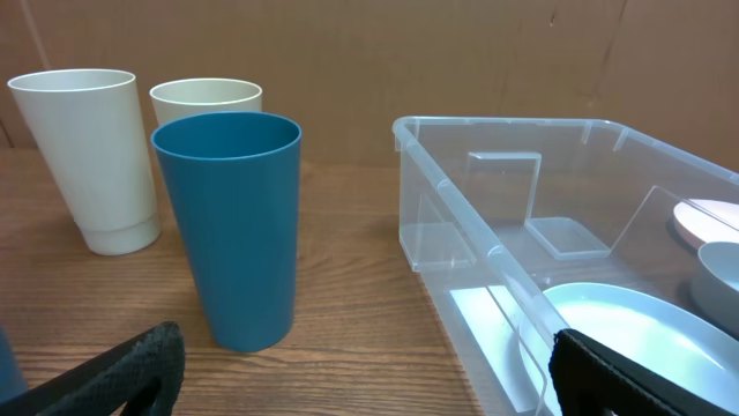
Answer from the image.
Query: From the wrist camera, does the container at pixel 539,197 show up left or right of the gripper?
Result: I'd say right.
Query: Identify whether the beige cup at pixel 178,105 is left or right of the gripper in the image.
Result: Left for the beige cup at pixel 178,105.
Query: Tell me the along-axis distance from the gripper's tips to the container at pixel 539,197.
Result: About 34.8 cm along the axis.
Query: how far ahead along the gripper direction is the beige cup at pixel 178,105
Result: About 21.7 cm.
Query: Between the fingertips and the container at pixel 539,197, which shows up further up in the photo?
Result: In the photo, the container at pixel 539,197 appears further up.
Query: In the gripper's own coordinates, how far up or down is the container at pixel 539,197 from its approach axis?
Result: It's 11.6 cm down in the gripper's frame.
